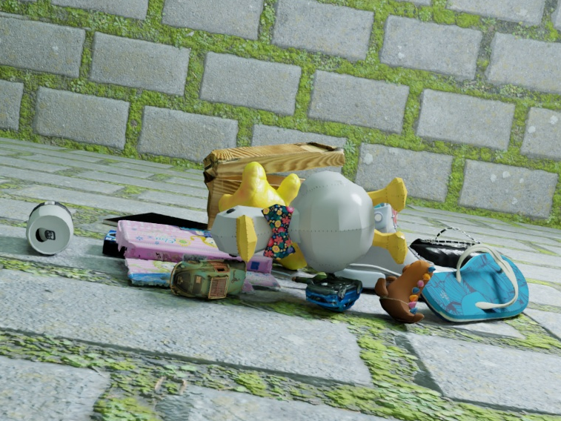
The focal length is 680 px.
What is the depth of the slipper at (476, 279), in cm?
104.6
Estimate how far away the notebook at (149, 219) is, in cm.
137.6
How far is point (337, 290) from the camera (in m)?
0.904
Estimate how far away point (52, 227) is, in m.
0.966
